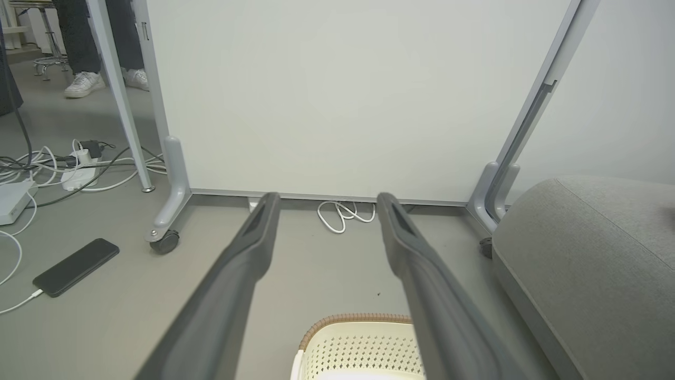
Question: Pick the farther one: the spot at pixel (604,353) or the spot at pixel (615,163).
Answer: The spot at pixel (615,163).

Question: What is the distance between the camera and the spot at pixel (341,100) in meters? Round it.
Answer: 0.66 metres.

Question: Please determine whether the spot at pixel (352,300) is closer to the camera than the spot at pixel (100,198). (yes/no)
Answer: Yes.

